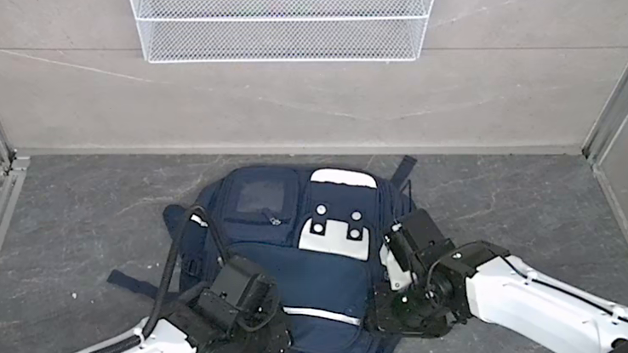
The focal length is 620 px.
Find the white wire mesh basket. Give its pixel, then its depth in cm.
(349, 12), 89.7 cm
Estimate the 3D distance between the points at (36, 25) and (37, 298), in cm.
46.2
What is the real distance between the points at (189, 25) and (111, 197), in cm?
35.9
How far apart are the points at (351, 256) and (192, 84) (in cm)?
44.2
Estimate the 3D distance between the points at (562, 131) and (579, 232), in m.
0.240
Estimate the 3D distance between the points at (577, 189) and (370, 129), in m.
0.409
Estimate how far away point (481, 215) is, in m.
1.133
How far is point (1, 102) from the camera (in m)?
1.177
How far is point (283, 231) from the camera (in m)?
1.006
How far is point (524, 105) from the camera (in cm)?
119.0
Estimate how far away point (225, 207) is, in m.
1.055
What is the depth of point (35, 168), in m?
1.217
